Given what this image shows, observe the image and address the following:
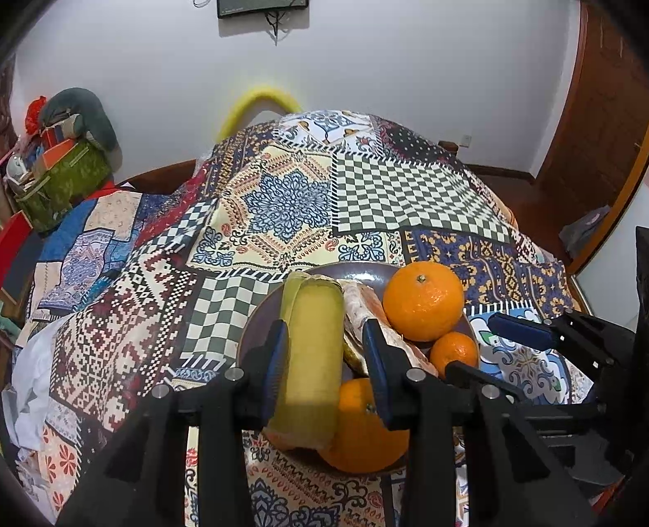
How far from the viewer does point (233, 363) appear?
18.5cm

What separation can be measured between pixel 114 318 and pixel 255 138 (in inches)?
15.71

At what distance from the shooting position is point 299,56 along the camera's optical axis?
893 mm

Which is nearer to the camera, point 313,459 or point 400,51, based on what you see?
point 313,459

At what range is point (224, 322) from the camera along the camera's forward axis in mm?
207

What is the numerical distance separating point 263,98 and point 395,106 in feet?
2.293

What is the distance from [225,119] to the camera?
1.079m

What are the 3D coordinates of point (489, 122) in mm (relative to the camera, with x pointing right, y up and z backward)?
(1104, 948, -1237)

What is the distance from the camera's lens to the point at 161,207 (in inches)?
16.58

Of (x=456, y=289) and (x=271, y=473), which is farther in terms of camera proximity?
(x=456, y=289)

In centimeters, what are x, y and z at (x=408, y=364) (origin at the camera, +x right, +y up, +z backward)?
(3.1, -3.8, -8.5)

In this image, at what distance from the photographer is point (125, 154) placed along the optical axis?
1.038 m

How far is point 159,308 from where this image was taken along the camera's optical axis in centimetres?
20.2

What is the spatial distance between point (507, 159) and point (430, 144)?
1.690 m

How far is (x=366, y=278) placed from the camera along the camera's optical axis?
23.8 cm

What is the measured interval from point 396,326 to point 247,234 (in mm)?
211

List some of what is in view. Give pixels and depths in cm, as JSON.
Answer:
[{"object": "banana", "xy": [313, 354], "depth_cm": 12.8}]

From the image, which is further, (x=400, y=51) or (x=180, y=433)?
(x=400, y=51)
